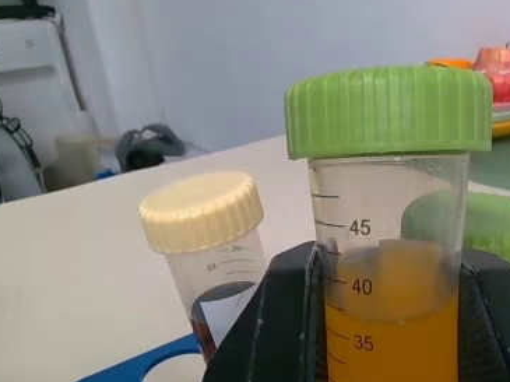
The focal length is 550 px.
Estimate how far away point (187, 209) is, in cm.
14.6
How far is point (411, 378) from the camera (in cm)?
9.1
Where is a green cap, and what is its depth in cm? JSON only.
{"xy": [417, 108], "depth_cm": 7.4}
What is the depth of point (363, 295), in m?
0.09
